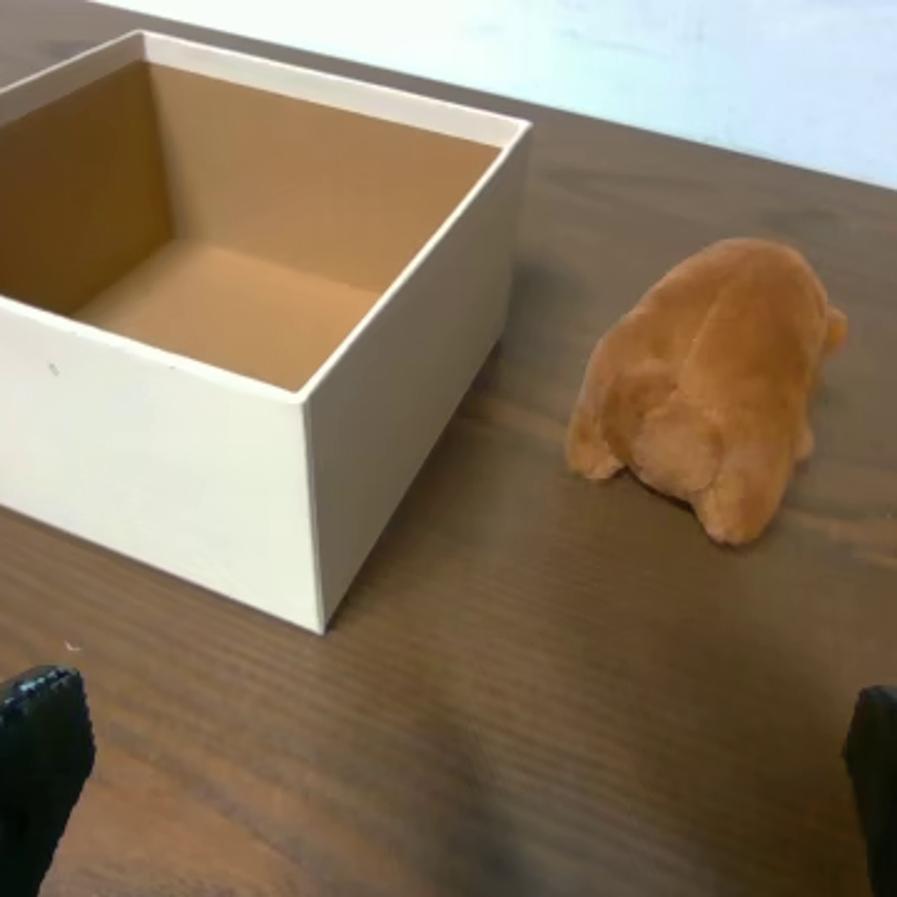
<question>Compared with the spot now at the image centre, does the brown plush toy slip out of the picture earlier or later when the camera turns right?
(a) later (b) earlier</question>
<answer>(a) later</answer>
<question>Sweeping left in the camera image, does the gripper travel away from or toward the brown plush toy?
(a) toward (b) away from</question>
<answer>(b) away from</answer>
